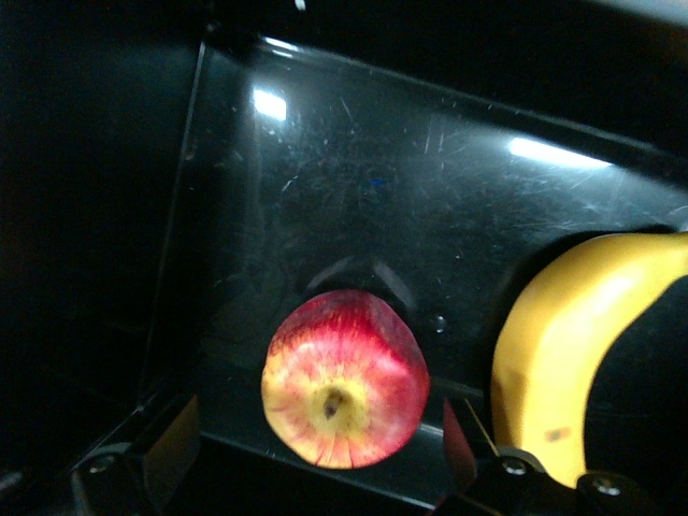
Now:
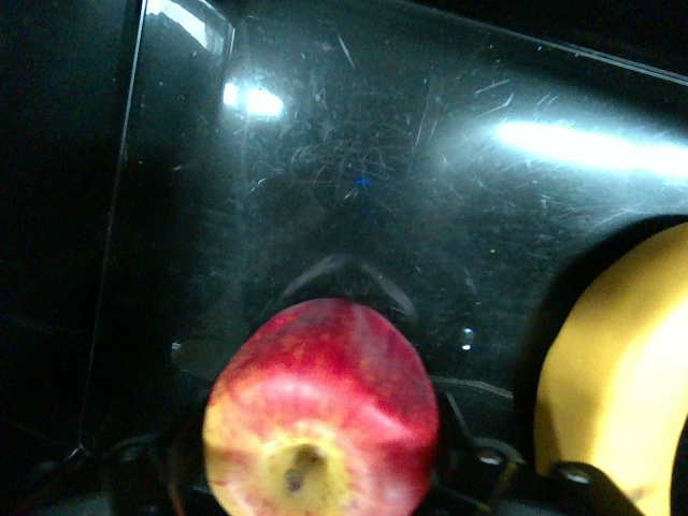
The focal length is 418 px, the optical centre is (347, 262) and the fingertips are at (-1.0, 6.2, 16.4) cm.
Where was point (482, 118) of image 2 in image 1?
[448, 158]
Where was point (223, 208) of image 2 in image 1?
[252, 223]
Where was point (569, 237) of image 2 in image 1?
[515, 246]
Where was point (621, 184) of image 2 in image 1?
[554, 207]
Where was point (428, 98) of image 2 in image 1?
[407, 143]
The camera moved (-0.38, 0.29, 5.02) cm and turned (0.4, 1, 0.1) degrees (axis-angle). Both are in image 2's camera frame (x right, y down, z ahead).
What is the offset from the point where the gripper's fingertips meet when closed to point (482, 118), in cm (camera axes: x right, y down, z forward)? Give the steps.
Match in image 1: (448, 158)
Lens distortion: small
Corrected for the turn = (448, 158) rotated by (-0.4, -1, -0.1) degrees = (440, 161)
Parallax in y = 161 − 118 = 43 px
Pixels from centre = 161 − 262 = -101 px
Depth = (focal length × move down − pixels from centre × move ahead) / parallax = (418 × 0.29 − (-101) × 5.02) / 43 = (121.22 − (-507.02)) / 43 = 628.24 / 43 = 14.6 cm
Right of the camera = (x − centre x) × depth / focal length = (482 − 347) × 14.6 / 418 = 4.7 cm
Down from the camera = (y − centre y) × depth / focal length = (118 − 262) × 14.6 / 418 = -5.0 cm
From the fingertips = (right, down, depth) − fingertips = (4.7, -5.0, 14.6) − (-1.0, 6.2, 16.4) = (5.7, -11.2, -1.8) cm
Between the fingers? no
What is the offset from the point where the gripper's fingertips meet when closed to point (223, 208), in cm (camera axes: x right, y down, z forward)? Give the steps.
Match in image 1: (252, 223)
Lens distortion: small
Corrected for the turn = (252, 223) rotated by (-0.4, -1, -0.1) degrees = (244, 226)
Parallax in x = 244 − 223 = 21 px
Pixels from centre = 244 − 347 = -103 px
Depth = (focal length × move right − pixels from centre × move ahead) / parallax = (418 × (-0.38) − (-103) × 5.02) / 21 = (-158.84 − (-517.06)) / 21 = 358.22 / 21 = 17.1 cm
Right of the camera = (x − centre x) × depth / focal length = (223 − 347) × 17.1 / 418 = -5.1 cm
Down from the camera = (y − centre y) × depth / focal length = (208 − 262) × 17.1 / 418 = -2.2 cm
From the fingertips = (right, down, depth) − fingertips = (-5.1, -2.2, 17.1) − (-1.0, 6.2, 16.4) = (-4.1, -8.4, 0.7) cm
Between the fingers? no
